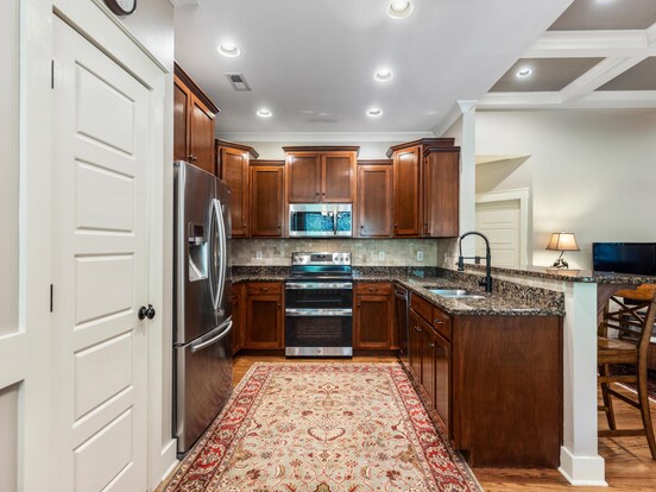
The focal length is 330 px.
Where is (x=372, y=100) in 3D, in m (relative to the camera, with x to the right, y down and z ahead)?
(0.47, -1.53, 3.43)

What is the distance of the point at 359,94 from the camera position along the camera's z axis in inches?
129

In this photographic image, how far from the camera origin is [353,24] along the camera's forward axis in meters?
2.23

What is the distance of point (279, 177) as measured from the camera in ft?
13.9

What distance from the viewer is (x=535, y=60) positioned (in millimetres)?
3094

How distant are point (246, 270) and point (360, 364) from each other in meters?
1.98

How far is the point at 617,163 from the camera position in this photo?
194 inches

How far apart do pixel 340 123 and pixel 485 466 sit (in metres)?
3.65

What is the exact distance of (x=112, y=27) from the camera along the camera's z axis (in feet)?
4.73

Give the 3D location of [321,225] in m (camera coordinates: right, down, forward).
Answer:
(-0.08, -0.27, 4.20)

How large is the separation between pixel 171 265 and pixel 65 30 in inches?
46.2

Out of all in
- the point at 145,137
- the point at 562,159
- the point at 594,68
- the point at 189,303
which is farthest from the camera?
the point at 562,159

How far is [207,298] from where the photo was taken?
7.38ft

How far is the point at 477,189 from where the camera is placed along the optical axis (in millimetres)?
5893

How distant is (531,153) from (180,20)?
4.91 m

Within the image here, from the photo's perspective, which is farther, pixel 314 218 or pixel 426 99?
pixel 314 218

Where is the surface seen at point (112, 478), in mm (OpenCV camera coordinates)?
(-953, 1027, 1473)

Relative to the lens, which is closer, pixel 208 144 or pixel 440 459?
pixel 440 459

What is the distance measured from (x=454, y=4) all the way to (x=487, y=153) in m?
3.26

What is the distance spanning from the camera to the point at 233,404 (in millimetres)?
2732

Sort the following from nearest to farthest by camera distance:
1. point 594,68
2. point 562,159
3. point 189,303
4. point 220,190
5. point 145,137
1. point 145,137
2. point 189,303
3. point 220,190
4. point 594,68
5. point 562,159

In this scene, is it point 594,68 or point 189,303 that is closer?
point 189,303

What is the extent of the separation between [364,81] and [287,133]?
170cm
